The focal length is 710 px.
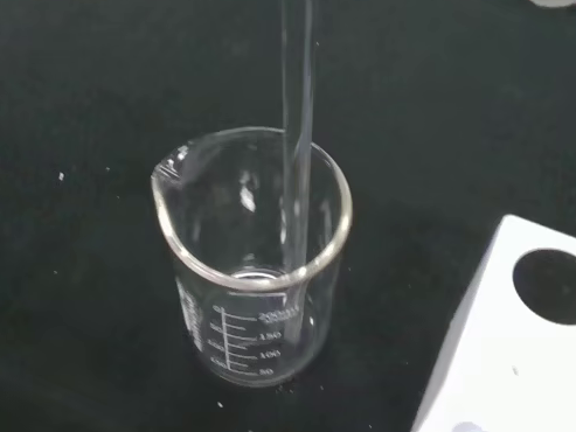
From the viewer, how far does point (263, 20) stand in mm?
446

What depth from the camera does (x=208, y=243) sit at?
293mm

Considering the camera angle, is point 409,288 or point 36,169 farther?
point 36,169

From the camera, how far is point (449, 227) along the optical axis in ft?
1.19

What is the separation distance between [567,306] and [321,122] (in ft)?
0.62

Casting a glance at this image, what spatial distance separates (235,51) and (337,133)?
8.7cm

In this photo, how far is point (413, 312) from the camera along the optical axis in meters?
0.34

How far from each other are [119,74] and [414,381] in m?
0.24

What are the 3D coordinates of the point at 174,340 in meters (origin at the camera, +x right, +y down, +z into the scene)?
(-0.051, 0.057, 0.323)

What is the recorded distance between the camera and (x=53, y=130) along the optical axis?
391mm

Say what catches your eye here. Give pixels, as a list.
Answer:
- glass rod (297,125)

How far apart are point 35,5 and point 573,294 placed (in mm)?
363

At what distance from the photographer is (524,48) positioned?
1.432 feet

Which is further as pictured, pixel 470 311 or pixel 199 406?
pixel 199 406

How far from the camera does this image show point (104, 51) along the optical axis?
42.6 cm

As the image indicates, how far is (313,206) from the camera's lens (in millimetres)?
271

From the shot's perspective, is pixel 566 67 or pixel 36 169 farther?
pixel 566 67

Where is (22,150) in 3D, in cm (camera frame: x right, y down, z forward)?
(-14.4, -3.6, 38.3)
